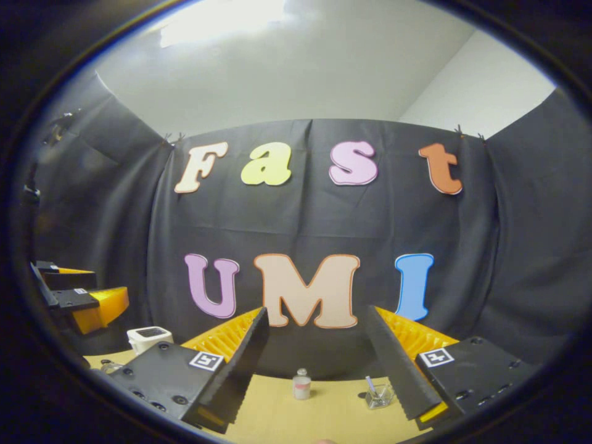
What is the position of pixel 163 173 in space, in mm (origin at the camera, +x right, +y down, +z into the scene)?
(-558, -228, 664)

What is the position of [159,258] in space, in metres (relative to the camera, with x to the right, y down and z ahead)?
(-0.515, 0.145, 0.599)

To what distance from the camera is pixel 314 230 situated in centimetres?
51.8

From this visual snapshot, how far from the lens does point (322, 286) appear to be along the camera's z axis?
48.0cm

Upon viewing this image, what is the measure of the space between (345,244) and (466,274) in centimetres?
39.5

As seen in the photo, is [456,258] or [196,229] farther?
[196,229]

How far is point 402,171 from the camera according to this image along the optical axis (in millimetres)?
506

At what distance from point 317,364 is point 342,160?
702 mm

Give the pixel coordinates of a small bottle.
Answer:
[301,385]

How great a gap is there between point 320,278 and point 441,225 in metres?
0.391

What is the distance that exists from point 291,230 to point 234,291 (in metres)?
0.266

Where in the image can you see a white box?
(149, 337)

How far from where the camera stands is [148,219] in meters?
0.632

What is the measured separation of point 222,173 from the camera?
614mm

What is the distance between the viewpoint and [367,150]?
0.535m

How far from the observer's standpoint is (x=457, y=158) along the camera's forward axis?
1.535 ft

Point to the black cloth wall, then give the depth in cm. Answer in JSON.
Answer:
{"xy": [323, 216], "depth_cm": 52.2}

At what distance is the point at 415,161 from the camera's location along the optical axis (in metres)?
0.503

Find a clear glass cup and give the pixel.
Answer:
[379, 395]

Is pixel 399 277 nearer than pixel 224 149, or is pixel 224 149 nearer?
pixel 399 277
